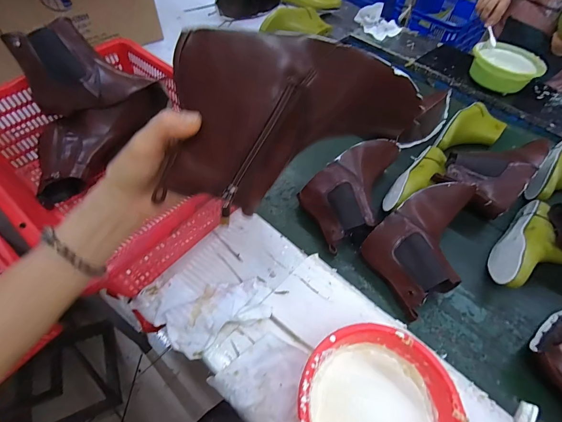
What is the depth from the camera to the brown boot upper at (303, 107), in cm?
28.2
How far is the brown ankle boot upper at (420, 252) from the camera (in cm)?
56.5
